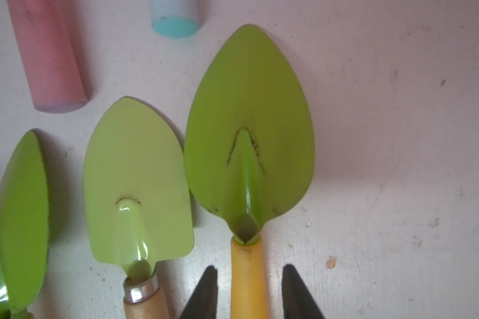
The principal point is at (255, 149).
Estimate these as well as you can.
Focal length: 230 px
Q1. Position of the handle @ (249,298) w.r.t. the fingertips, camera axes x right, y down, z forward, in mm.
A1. [0, 25, 28]

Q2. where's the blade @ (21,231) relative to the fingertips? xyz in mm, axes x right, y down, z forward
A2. [-135, -5, 39]

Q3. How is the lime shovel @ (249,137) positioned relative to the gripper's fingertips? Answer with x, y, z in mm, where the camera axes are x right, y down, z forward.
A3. [0, -56, 21]

